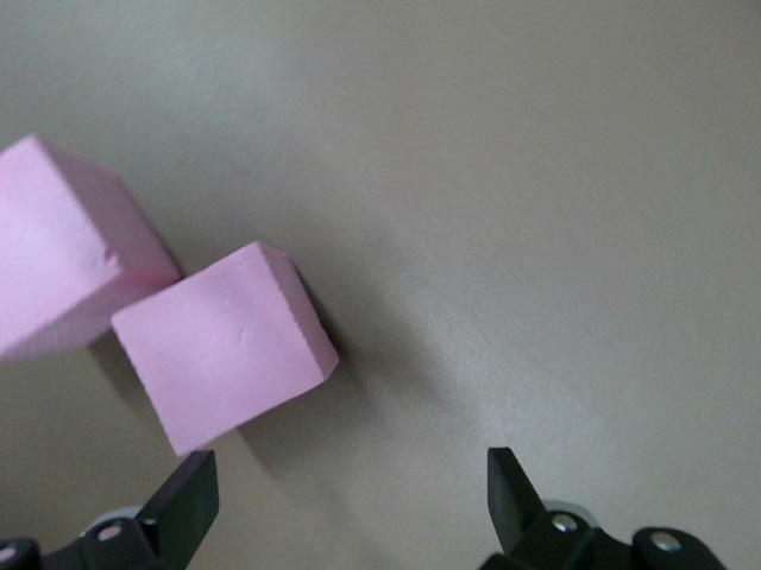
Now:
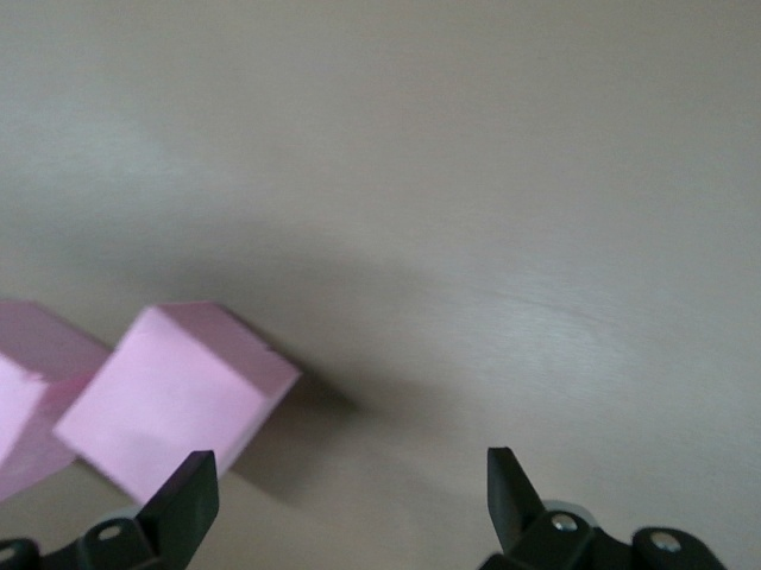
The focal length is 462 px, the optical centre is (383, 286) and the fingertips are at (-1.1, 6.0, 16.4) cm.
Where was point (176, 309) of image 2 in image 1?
[270, 255]
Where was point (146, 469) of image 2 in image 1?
[180, 394]
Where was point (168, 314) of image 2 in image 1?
[265, 257]
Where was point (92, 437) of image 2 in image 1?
[143, 340]
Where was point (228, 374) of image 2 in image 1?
[299, 341]
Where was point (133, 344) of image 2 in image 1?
[222, 271]
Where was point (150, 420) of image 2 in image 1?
[204, 350]
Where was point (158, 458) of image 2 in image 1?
[196, 389]
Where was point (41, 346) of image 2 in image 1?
[121, 227]
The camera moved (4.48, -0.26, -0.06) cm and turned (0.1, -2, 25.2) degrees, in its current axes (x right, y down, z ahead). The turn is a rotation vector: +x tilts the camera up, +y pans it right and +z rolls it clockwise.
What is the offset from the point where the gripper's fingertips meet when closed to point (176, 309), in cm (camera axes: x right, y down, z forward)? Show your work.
In image 1: (270, 255)
Lens distortion: small
Corrected for the turn = (270, 255) rotated by (-0.1, 2, -25.2) degrees = (284, 303)
Parallax in x = 284 − 176 = 108 px
Pixels from centre = 284 − 383 = -99 px
Depth = (focal length × move right − pixels from centre × move ahead) / parallax = (462 × 4.48 − (-99) × (-0.06)) / 108 = (2069.76 − 5.94) / 108 = 2063.82 / 108 = 19.1 cm
Right of the camera = (x − centre x) × depth / focal length = (176 − 383) × 19.1 / 462 = -8.6 cm
Down from the camera = (y − centre y) × depth / focal length = (309 − 286) × 19.1 / 462 = 1.0 cm
Offset = (right, down, depth) − fingertips = (-8.6, 1.0, 19.1) − (-1.1, 6.0, 16.4) = (-7.5, -5.0, 2.7) cm
Would closing now pinch that exact spot? no
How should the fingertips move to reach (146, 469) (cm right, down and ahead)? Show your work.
In image 1: (180, 394)
Lens distortion: small
Corrected for the turn = (180, 394) rotated by (-0.1, 2, -25.2) degrees = (263, 465)
Parallax in x = 263 − 146 = 117 px
Pixels from centre = 263 − 383 = -120 px
Depth = (focal length × move right − pixels from centre × move ahead) / parallax = (462 × 4.48 − (-120) × (-0.06)) / 117 = (2069.76 − 7.2) / 117 = 2062.56 / 117 = 17.6 cm
Right of the camera = (x − centre x) × depth / focal length = (146 − 383) × 17.6 / 462 = -9.0 cm
Down from the camera = (y − centre y) × depth / focal length = (469 − 286) × 17.6 / 462 = 7.0 cm
Offset = (right, down, depth) − fingertips = (-9.0, 7.0, 17.6) − (-1.1, 6.0, 16.4) = (-7.9, 1.0, 1.2) cm
Would closing now pinch that exact spot? no
